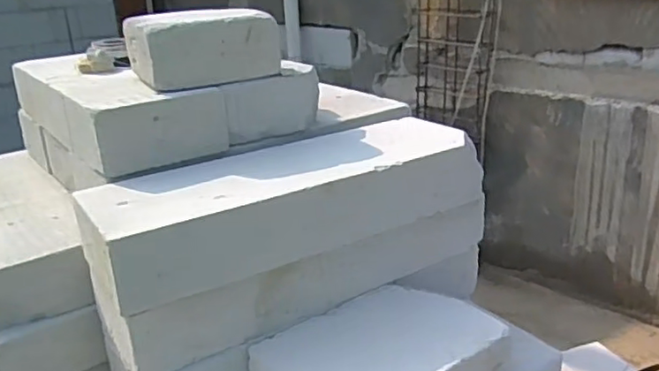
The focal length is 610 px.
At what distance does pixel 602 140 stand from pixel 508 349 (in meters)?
1.98

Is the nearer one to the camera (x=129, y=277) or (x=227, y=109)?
(x=129, y=277)

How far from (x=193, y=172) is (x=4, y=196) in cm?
42.8

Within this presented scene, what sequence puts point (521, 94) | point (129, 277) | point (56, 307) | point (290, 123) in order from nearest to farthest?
point (129, 277) < point (56, 307) < point (290, 123) < point (521, 94)

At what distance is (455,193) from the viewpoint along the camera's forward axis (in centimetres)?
98.8

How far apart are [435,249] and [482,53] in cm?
197.3

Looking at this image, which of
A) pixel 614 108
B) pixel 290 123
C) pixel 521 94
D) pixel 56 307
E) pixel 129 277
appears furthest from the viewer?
pixel 521 94

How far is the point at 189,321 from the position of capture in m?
0.78

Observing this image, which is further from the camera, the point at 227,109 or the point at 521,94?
the point at 521,94

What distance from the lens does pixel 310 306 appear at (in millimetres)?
882

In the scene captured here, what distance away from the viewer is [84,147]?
3.006ft

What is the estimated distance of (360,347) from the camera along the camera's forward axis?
0.89 m

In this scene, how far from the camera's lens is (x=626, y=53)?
7.888 feet

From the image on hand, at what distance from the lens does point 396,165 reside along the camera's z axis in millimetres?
887

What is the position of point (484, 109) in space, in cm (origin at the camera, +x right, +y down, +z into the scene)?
(72.9, -35.5, 288.3)

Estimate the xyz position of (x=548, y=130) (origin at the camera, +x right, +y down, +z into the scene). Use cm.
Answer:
(98.0, -24.8, 274.9)

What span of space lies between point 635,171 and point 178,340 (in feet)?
7.42

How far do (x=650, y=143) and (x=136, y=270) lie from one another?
2285mm

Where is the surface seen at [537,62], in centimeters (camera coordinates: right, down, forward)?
(91.3, -54.1, 269.0)

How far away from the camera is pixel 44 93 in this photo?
1.06m

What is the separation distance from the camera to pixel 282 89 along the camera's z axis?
1.01m

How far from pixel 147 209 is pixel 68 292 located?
0.891 feet

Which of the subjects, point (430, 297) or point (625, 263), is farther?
point (625, 263)
